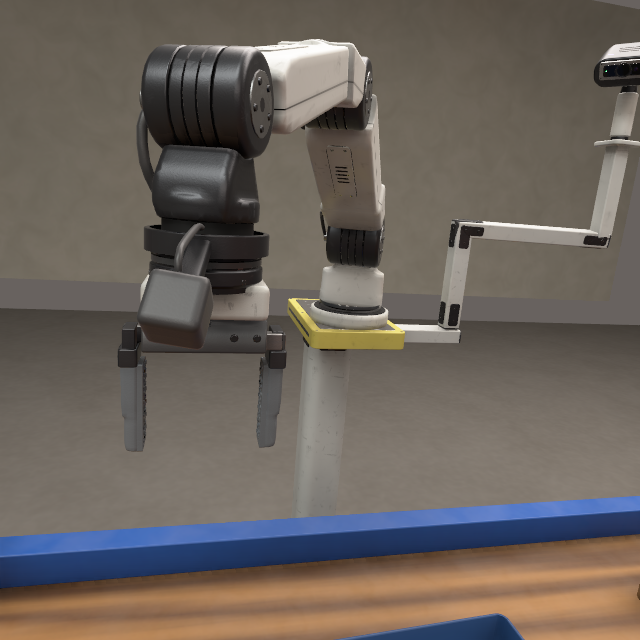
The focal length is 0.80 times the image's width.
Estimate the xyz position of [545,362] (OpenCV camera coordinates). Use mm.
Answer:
(1951, 368, 4449)

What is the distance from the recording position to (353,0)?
6275 mm

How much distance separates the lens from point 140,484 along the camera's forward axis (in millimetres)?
2158

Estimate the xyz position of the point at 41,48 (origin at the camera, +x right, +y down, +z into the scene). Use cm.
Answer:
(-308.8, -301.1, 570.3)

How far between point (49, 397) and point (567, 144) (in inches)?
288.96

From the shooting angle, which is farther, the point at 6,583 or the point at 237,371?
the point at 237,371

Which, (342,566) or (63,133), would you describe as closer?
(342,566)

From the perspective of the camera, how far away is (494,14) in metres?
6.68

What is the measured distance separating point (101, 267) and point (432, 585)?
6.58m

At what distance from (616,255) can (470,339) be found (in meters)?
4.44

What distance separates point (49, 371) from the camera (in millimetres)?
3331

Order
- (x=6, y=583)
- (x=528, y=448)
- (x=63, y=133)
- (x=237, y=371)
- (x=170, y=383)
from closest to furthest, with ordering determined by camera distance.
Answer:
(x=6, y=583)
(x=528, y=448)
(x=170, y=383)
(x=237, y=371)
(x=63, y=133)

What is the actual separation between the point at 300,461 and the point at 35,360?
10.140ft

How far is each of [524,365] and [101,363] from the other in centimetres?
331.2

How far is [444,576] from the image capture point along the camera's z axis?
53.7 centimetres

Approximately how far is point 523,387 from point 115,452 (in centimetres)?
279.7

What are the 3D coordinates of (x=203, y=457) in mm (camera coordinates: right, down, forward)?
(-547, 646, 2417)

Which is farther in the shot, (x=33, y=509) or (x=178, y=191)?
(x=33, y=509)

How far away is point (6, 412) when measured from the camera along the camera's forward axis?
2.71 meters

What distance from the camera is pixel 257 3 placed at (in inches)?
238.47

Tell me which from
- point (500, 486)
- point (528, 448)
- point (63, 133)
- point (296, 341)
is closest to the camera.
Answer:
point (500, 486)

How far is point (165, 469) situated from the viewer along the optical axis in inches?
90.08

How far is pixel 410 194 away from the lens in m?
7.02
